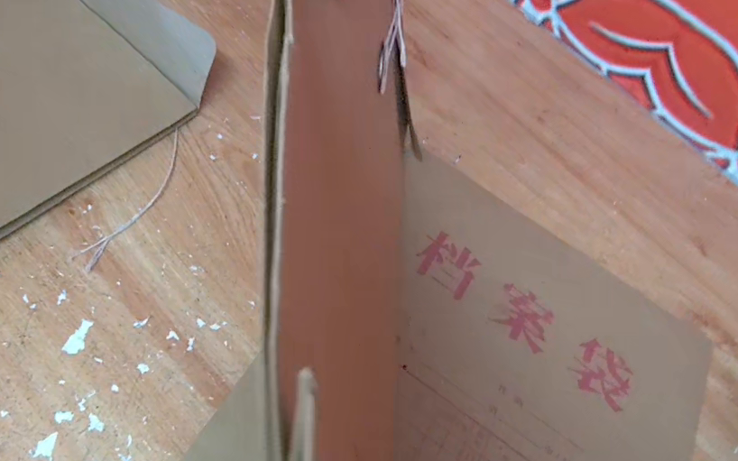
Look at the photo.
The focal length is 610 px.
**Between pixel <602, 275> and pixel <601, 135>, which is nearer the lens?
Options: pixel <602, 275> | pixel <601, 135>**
pixel <602, 275>

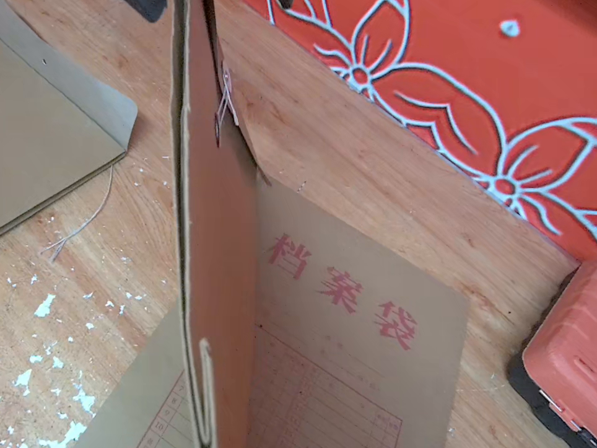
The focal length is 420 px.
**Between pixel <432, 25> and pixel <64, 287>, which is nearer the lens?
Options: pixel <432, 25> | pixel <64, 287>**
pixel <64, 287>

